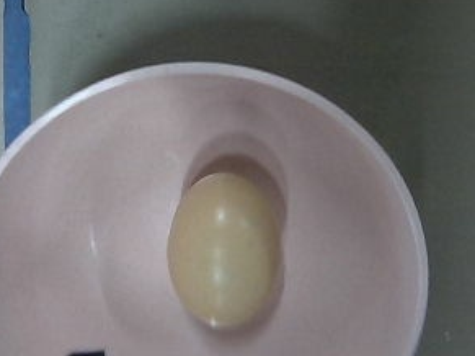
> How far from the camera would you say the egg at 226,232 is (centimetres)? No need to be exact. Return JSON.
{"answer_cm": 27}
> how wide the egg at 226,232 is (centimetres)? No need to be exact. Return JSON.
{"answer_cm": 4}
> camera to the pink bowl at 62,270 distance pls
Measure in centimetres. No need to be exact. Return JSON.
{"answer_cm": 29}
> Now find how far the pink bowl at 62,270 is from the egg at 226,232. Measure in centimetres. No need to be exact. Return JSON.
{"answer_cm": 7}
